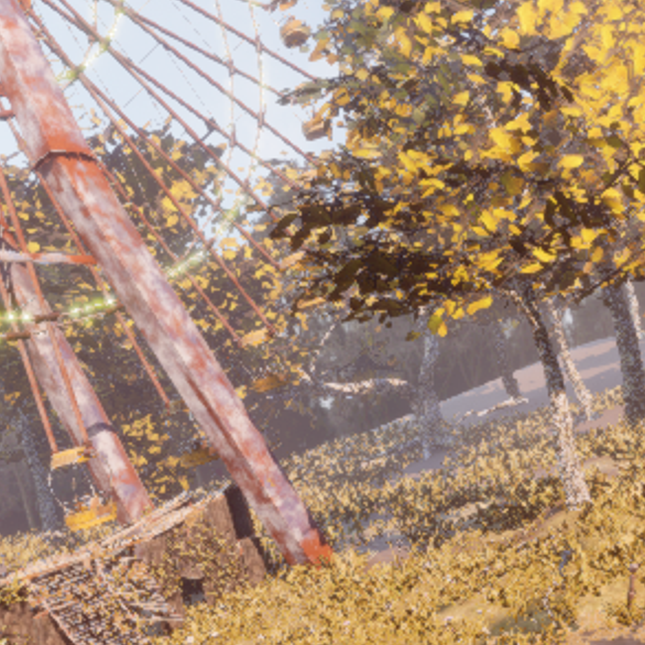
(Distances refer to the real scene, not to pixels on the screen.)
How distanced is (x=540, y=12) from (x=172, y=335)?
1435 cm

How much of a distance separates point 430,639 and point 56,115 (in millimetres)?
18844

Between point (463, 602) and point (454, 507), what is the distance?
1414 cm

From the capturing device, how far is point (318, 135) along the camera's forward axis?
41.1 m

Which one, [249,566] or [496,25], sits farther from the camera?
[249,566]

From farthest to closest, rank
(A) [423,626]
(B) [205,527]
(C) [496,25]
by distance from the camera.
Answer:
(B) [205,527] > (C) [496,25] > (A) [423,626]

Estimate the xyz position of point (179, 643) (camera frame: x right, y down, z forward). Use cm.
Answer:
(-398, 895, 1826)

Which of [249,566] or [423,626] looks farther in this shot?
[249,566]

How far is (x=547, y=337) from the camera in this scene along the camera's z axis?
2108cm

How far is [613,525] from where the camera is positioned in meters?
17.7

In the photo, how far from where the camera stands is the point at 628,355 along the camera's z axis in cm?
3555

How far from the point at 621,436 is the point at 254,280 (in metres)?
28.5

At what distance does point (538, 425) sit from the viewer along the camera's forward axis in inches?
2560

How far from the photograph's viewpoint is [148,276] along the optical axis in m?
22.8

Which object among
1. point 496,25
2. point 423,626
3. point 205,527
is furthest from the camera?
point 205,527

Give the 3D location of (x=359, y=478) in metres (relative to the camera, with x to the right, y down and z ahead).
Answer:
(3.03, 13.20, 57.10)

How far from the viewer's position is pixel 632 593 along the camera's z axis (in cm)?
1440

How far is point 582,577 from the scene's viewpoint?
15496 millimetres

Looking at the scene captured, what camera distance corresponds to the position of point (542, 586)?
15.9 meters

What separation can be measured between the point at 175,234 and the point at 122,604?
3962 centimetres

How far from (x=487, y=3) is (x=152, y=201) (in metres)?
36.2

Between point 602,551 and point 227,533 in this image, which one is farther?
point 227,533

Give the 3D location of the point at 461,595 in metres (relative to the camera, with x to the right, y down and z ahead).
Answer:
(3.47, 6.91, 16.98)
